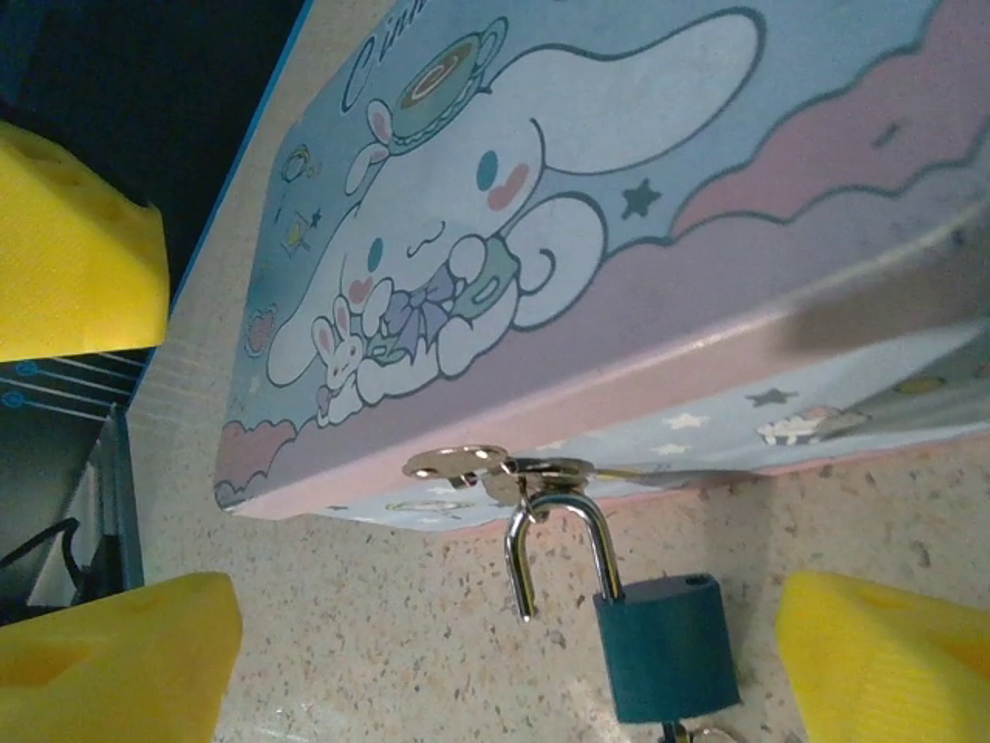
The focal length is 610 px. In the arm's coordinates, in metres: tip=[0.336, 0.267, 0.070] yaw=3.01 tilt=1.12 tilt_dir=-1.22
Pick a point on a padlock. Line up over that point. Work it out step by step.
Padlock: pixel (665, 649)
Where the gripper would land: (636, 616)
Offset right in the image ~ 0.003 m
Offset up in the image ~ -0.006 m
Image right, in the arm's axes = (cos(yaw), sin(yaw)) = (cos(3.01), sin(3.01)) = (-0.991, 0.131)
Image up, in the arm's axes = (-sin(yaw), cos(yaw)) = (-0.131, -0.991)
Move = offset right * image right + offset up * image up = 0.003 * (-0.991, 0.131) + (-0.006) * (-0.131, -0.991) = (-0.002, 0.006) m
Target = tip + move = (0.336, 0.267) + (-0.002, 0.006) = (0.334, 0.273) m
Distance to move = sqrt((-0.002)**2 + 0.006**2) = 0.006 m
Lined up before moving (within 0.02 m)? 0.006 < 0.02, so yes
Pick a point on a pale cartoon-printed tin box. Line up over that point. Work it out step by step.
Pale cartoon-printed tin box: pixel (617, 203)
Where the gripper would land: (636, 616)
Offset right in the image ~ 0.036 m (measured in the arm's xy plane; from this camera angle, the point appears left of the landing spot)
Offset up in the image ~ 0.046 m
Image right, in the arm's axes = (cos(yaw), sin(yaw)) = (cos(3.01), sin(3.01)) = (-0.991, 0.131)
Image up, in the arm's axes = (-sin(yaw), cos(yaw)) = (-0.131, -0.991)
Move = offset right * image right + offset up * image up = 0.036 * (-0.991, 0.131) + 0.046 * (-0.131, -0.991) = (-0.042, -0.041) m
Target = tip + move = (0.336, 0.267) + (-0.042, -0.041) = (0.294, 0.226) m
Distance to move = sqrt((-0.042)**2 + (-0.041)**2) = 0.059 m
Lined up before moving (within 0.02 m)? 0.059 >= 0.02, so no
